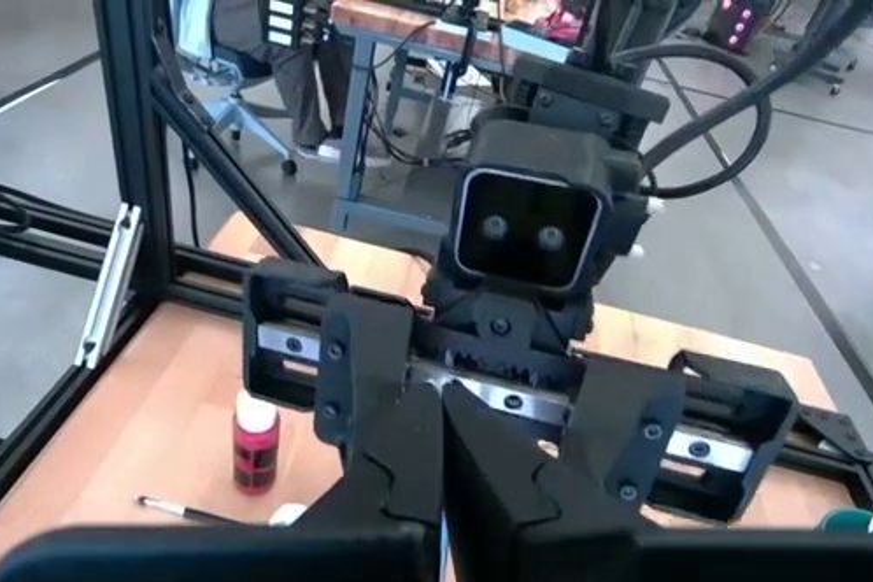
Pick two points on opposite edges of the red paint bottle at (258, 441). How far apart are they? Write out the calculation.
Real span ≈ 3.2 cm
Edge pixels: (234, 441), (279, 441)
Span in pixels = 279 - 234 = 45 px
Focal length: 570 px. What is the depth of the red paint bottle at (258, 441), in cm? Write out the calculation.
Distance from the camera = focal length × real span / span in pixels = 570 × 3.2 / 45 = 40.5 cm
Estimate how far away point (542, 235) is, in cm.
18.2
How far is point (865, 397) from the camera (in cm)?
199.6
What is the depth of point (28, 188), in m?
2.06
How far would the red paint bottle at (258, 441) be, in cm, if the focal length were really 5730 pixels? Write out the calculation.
Distance from the camera = focal length × real span / span in pixels = 5730 × 3.2 / 45 = 407.5 cm
